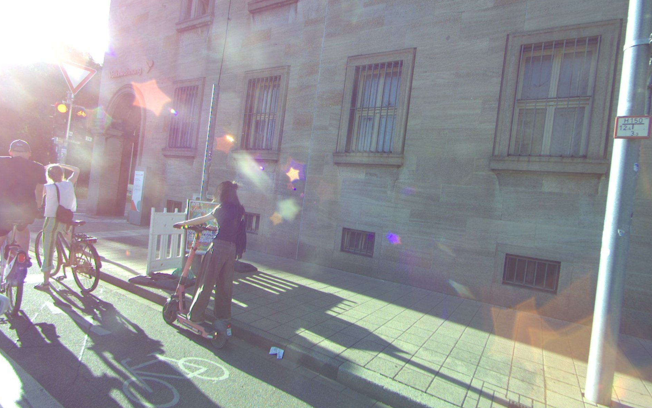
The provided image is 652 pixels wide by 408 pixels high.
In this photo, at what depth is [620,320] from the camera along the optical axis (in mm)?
3017

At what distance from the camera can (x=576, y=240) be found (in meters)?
5.50

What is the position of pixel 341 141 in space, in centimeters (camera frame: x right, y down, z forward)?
(35, -139, 791)

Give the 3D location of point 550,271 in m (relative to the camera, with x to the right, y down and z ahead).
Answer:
(3.86, 1.11, 5.78)

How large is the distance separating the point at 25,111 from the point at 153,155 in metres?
32.6

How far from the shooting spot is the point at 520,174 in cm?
600

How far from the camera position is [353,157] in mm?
7631

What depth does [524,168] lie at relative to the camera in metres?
5.88

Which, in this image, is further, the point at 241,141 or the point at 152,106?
the point at 152,106

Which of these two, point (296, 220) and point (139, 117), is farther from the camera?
point (139, 117)

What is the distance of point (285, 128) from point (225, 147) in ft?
7.32

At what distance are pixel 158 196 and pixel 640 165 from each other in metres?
12.0

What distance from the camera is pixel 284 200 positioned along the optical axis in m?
8.69

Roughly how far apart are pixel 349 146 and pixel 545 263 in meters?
4.52

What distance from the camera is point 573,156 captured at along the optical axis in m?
5.63

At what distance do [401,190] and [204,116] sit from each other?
681 centimetres

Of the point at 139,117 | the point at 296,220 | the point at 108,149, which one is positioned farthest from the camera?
the point at 139,117

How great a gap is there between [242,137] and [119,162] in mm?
7793

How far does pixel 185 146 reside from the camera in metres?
11.4

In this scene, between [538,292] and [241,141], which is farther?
[241,141]

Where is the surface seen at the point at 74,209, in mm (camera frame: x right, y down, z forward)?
(-3605, 81, 4869)

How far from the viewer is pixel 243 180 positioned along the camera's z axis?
9.52 m

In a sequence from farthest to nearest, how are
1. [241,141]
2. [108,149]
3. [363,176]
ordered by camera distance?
1. [108,149]
2. [241,141]
3. [363,176]
